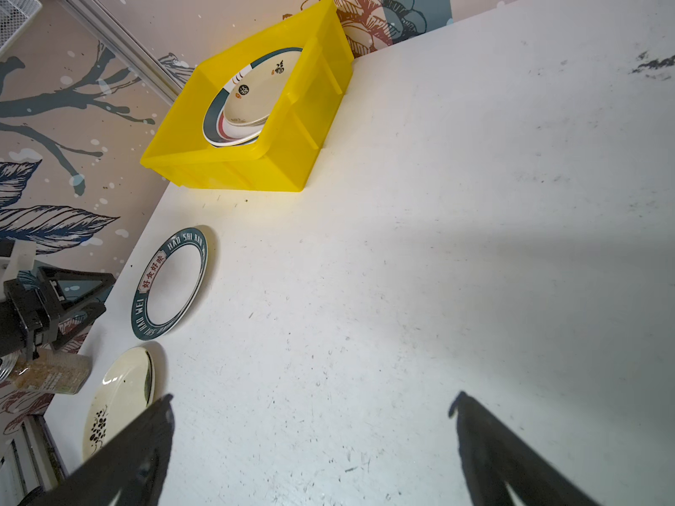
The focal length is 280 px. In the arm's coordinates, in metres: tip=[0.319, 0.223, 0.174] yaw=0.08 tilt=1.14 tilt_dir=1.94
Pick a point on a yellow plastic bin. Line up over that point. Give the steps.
Yellow plastic bin: at (262, 161)
Where the gripper would land: (430, 431)
Error right in the image ≈ -0.118 m
Error up in the image ≈ 0.265 m
Image right, in the arm's axes = (cos(yaw), sin(yaw)) = (cos(0.08), sin(0.08)) = (0.997, 0.080)
Image up, in the arm's axes = (-sin(yaw), cos(yaw)) = (-0.080, 0.997)
Move = error right × image right + error up × image up = -0.118 × (0.997, 0.080) + 0.265 × (-0.080, 0.997) = (-0.139, 0.255) m
Target = tip + move = (0.319, 0.223) + (-0.139, 0.255) = (0.180, 0.478) m
Length of the move = √((-0.139)² + 0.255²) = 0.290 m
Lined up to begin with (within 0.02 m)? 0.290 ≥ 0.02, so no
